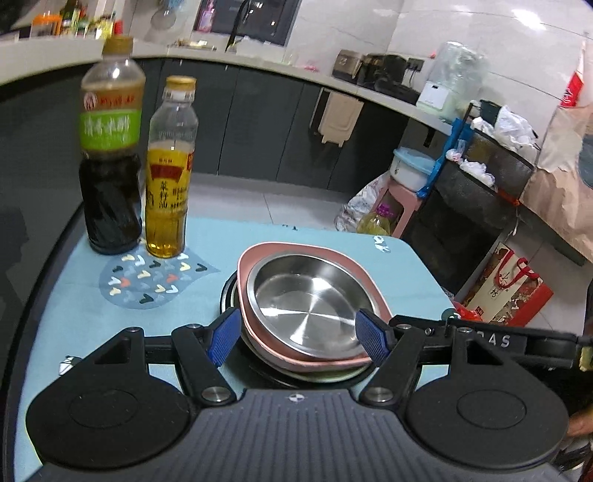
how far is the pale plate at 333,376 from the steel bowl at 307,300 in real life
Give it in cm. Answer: About 8.2 centimetres.
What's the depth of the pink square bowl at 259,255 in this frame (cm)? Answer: About 25.8 centimetres.
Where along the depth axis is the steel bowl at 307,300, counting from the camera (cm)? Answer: About 25.9 centimetres.
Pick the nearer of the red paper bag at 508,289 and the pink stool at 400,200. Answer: The red paper bag.
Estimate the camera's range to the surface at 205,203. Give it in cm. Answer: About 135.9 centimetres.
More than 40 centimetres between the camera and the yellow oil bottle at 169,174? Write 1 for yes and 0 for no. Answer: 0
